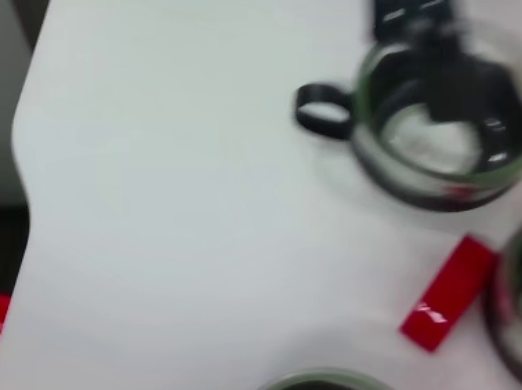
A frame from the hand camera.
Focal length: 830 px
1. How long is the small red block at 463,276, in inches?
approximately 1.9 in
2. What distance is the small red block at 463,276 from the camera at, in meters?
approximately 0.332 m
